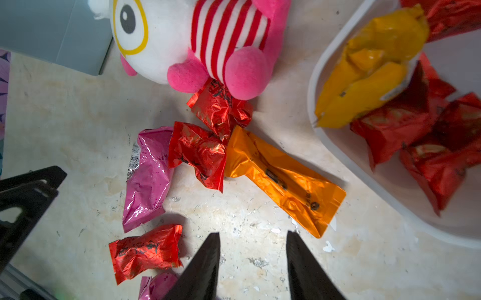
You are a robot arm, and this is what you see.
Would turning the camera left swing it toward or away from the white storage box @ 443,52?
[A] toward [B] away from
[B] away from
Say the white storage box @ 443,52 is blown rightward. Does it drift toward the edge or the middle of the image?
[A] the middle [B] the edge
[B] the edge
